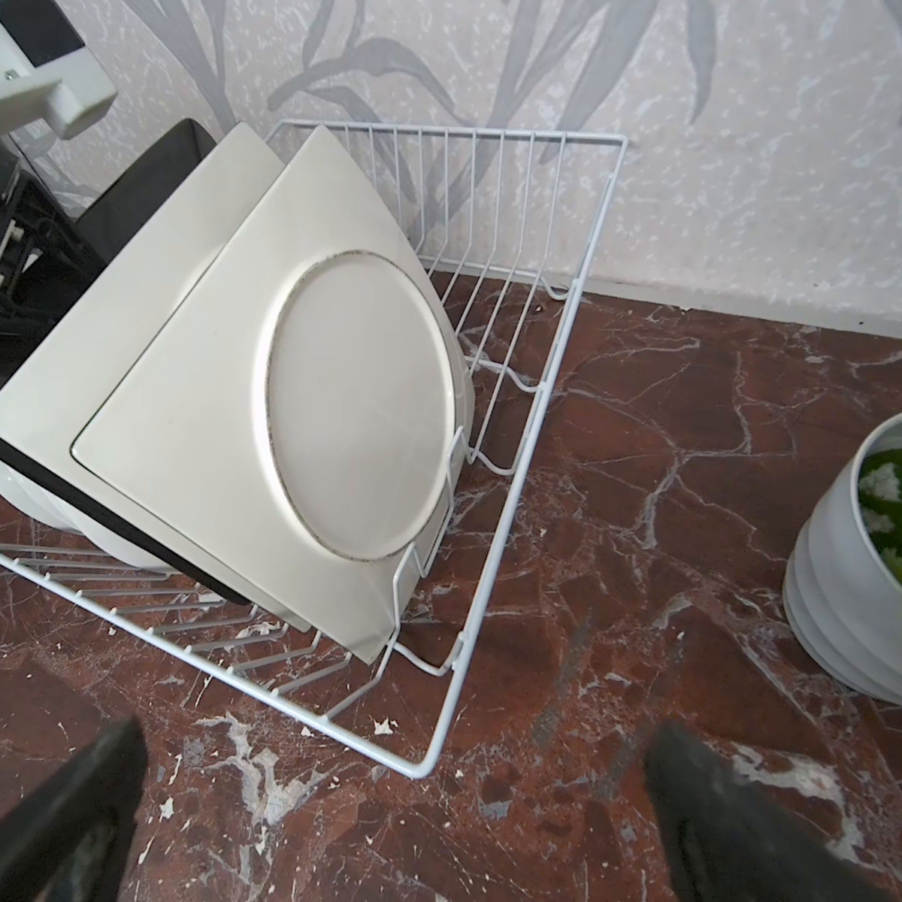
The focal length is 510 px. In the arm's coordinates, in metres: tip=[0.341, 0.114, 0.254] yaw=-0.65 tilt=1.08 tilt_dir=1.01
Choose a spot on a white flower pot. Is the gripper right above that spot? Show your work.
White flower pot: pixel (845, 599)
Where the gripper would land: (456, 801)
Gap right in the picture ≈ 0.197 m
Gap up in the picture ≈ 0.070 m
Picture right, in the arm's axes = (cos(yaw), sin(yaw)) = (cos(-0.65), sin(-0.65)) = (0.796, -0.605)
Picture up, in the arm's axes = (-sin(yaw), cos(yaw)) = (0.605, 0.796)
Move = gap right * picture right + gap up * picture up = 0.197 * (0.796, -0.605) + 0.070 * (0.605, 0.796) = (0.199, -0.063) m
Goal = tip + move = (0.341, 0.114) + (0.199, -0.063) = (0.540, 0.051) m
Length of the move = sqrt(0.199^2 + (-0.063)^2) = 0.209 m
Lined up (within 0.02 m)? 0.209 >= 0.02, so no
